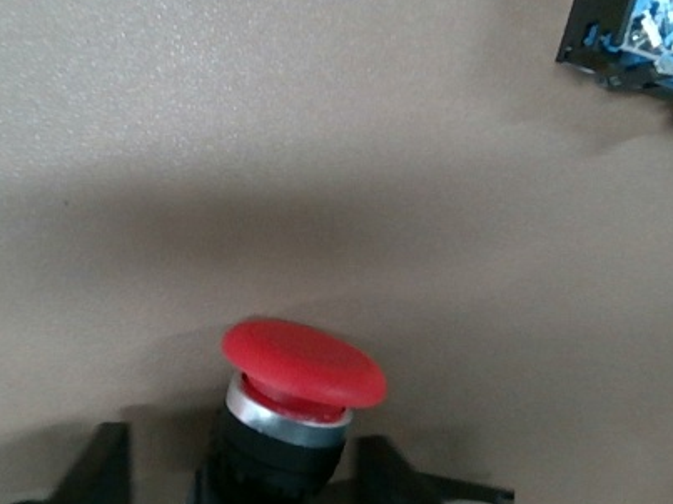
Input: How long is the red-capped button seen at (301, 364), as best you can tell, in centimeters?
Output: 4.1
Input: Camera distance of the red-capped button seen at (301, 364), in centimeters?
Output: 14.8
